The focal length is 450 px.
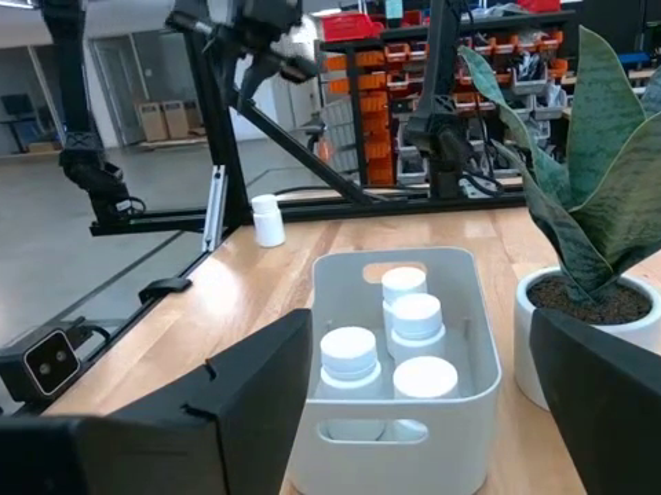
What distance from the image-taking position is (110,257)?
3.127m

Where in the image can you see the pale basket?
[333, 426]

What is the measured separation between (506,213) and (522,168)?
446 millimetres

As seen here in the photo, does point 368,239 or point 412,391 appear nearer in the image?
point 412,391

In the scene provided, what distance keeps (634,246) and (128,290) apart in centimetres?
274.1

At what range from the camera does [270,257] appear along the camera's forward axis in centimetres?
63.5

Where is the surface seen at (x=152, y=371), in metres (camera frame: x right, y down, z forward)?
(-0.159, 0.112, 0.417)

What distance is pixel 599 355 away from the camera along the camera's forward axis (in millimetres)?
73

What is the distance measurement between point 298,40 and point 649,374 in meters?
0.581

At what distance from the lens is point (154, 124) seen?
4.894m

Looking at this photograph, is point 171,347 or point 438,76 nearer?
point 171,347

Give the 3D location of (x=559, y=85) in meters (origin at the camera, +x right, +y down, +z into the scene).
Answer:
(1.089, -0.770, 2.003)

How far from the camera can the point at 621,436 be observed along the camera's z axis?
0.068m

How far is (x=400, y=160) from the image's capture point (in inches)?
92.16

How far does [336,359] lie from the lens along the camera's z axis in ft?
0.896

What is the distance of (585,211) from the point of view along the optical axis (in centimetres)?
23.3

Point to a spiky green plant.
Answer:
(595,297)

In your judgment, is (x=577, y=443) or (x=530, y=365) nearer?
(x=577, y=443)

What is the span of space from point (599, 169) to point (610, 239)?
4.2 cm
